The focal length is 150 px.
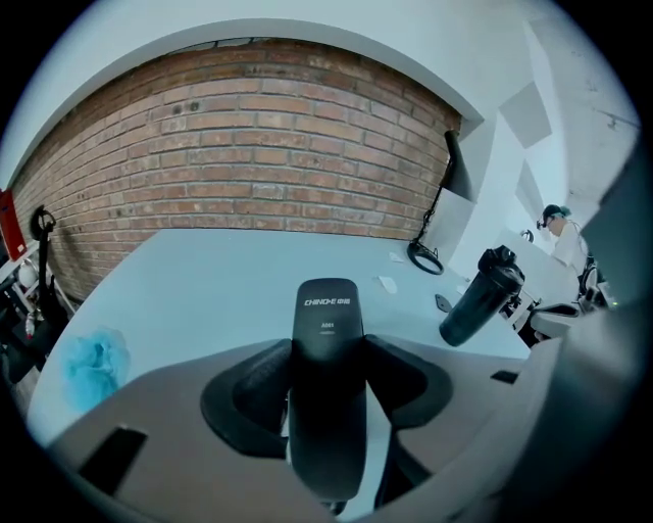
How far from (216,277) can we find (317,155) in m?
0.48

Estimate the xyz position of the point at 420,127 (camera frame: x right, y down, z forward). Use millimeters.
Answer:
(382, -532, 447)

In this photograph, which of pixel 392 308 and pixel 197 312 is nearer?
pixel 197 312

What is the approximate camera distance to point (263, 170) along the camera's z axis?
17.85 inches

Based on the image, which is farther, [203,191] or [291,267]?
[203,191]

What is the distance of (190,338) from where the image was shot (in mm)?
184

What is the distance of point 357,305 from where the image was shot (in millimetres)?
116

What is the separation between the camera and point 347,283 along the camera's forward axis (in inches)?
4.84

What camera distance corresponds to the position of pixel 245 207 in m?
0.50

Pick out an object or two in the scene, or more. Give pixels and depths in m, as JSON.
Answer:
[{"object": "black telephone handset", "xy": [329, 325], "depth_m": 0.106}]

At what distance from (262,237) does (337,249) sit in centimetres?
26.1

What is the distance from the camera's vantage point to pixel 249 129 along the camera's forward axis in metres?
0.37

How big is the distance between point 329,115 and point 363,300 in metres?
0.57

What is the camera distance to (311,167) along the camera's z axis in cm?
48.1

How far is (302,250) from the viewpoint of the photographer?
47.4 centimetres

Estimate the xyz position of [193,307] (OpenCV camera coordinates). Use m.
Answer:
(-0.251, 0.093, 0.232)

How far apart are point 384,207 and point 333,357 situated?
64.0cm

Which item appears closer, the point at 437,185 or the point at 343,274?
the point at 343,274
